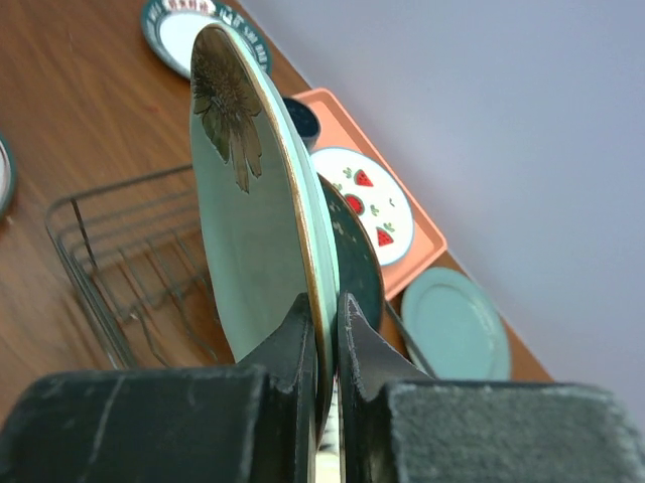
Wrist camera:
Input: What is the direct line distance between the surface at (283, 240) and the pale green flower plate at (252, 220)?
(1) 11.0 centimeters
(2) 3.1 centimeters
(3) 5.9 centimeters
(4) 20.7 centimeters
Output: 2
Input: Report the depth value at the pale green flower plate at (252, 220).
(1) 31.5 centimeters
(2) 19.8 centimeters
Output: 2
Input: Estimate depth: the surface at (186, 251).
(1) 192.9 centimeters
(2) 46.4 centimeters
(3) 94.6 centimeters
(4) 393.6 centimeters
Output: 2
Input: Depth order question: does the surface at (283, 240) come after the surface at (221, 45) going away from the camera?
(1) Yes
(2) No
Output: 1
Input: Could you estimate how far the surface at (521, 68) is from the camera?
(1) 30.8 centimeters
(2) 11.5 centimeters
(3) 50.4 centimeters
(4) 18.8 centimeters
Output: 3
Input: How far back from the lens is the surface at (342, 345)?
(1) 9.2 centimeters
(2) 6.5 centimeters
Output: 1
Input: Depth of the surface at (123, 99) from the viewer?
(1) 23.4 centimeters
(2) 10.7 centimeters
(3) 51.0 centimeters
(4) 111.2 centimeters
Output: 3
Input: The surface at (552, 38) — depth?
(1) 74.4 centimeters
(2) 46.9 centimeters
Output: 2
